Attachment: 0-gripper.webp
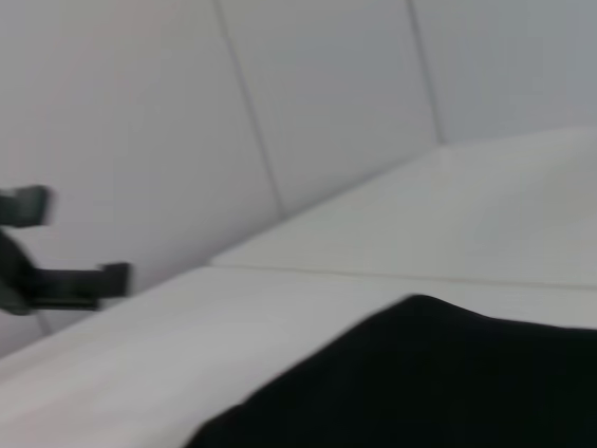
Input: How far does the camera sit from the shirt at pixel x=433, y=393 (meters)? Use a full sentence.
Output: From where the picture was taken, the shirt at pixel x=433, y=393 is about 0.388m away.
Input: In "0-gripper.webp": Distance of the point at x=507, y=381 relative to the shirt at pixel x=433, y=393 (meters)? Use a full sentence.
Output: The straight-line distance between the shirt at pixel x=433, y=393 and the point at x=507, y=381 is 0.043m.
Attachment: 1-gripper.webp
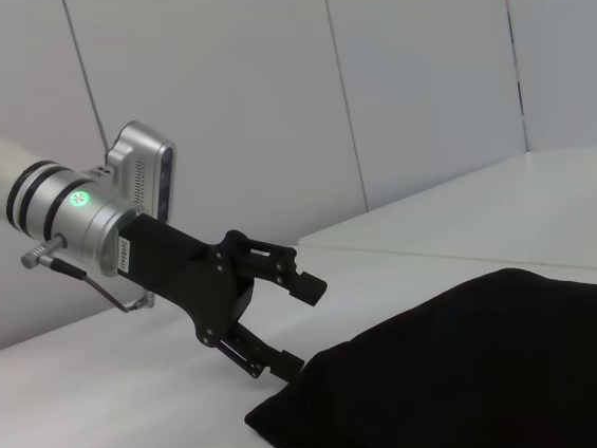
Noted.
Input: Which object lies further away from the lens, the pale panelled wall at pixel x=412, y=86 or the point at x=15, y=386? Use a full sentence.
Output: Depth comparison of the pale panelled wall at pixel x=412, y=86 and the point at x=15, y=386: the farther is the pale panelled wall at pixel x=412, y=86.
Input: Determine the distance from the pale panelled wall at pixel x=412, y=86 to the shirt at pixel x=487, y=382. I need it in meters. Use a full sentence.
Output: The Euclidean distance from the pale panelled wall at pixel x=412, y=86 to the shirt at pixel x=487, y=382 measures 0.780m.
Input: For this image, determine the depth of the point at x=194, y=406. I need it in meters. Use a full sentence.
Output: The range from the camera to the point at x=194, y=406 is 0.458m.
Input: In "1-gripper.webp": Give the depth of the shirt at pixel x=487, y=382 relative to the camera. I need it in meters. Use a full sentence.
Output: The distance between the lens and the shirt at pixel x=487, y=382 is 0.393m.
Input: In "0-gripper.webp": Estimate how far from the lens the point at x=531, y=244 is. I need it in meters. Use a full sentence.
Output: The point at x=531, y=244 appears at a camera distance of 0.591m.
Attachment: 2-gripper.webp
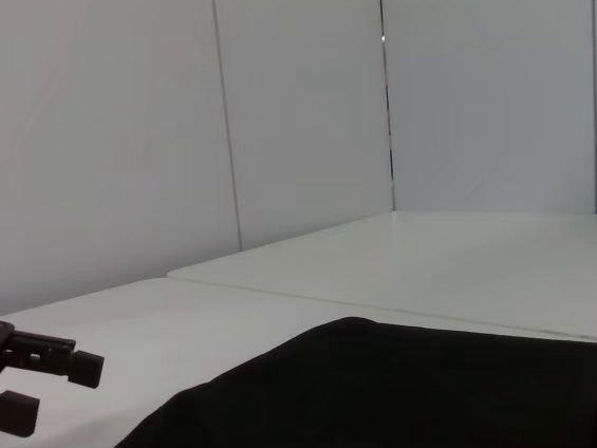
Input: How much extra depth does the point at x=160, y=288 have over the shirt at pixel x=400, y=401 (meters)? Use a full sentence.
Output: Along the depth axis, the point at x=160, y=288 lies beyond the shirt at pixel x=400, y=401 by 0.418m.
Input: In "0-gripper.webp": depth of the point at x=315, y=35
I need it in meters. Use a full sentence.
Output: Looking through the camera, the point at x=315, y=35 is about 1.039m away.
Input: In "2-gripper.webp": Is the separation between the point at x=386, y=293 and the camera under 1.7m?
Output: Yes
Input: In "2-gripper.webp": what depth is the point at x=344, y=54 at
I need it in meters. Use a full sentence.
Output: The image puts the point at x=344, y=54 at a depth of 1.196m.
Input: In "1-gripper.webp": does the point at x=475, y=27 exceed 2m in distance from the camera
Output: No
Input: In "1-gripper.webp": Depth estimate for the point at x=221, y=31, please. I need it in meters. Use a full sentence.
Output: From where the picture was taken, the point at x=221, y=31 is about 0.922m away.
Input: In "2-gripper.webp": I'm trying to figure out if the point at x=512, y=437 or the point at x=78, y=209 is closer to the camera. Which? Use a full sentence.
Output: Of the point at x=512, y=437 and the point at x=78, y=209, the one in front from the camera's view is the point at x=512, y=437.
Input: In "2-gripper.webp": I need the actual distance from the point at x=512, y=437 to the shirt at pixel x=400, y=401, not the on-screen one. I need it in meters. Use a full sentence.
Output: The estimated distance from the shirt at pixel x=400, y=401 to the point at x=512, y=437 is 0.079m.
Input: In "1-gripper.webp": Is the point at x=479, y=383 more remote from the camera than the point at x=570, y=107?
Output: No
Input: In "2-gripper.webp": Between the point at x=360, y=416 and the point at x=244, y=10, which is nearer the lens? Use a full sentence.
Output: Weighing the point at x=244, y=10 against the point at x=360, y=416 for camera distance, the nearer is the point at x=360, y=416.
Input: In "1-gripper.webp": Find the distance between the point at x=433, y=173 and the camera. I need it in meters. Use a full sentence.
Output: The distance from the camera to the point at x=433, y=173 is 1.133m.
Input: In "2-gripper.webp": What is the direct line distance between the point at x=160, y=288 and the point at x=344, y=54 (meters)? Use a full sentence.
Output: Measured point to point, the point at x=160, y=288 and the point at x=344, y=54 are 0.602m apart.
